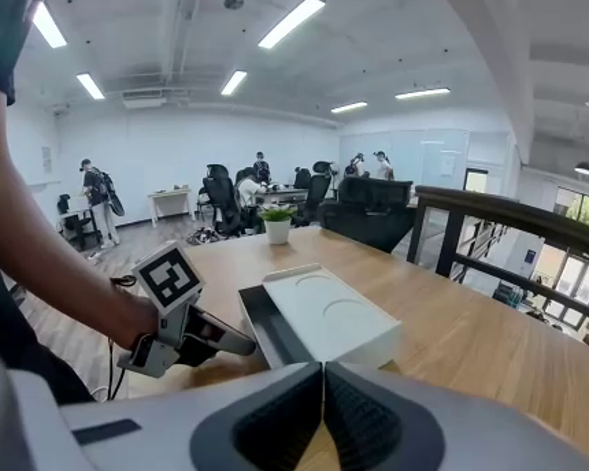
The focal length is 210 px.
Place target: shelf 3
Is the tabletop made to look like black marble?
No, the tabletop has a light wood look.
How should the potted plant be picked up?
Grip the pot gently, keeping it upright.
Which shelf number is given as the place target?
Shelf 3.
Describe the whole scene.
A wooden table holds a white box with its lid partly off and a small green plant in a white pot, and a person's arm with a gripper device reaches in from the left. Behind the table is a bright office with white walls, black chairs, desks and several people. A dark railing runs along the right side.
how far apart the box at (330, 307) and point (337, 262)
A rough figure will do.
0.4 metres
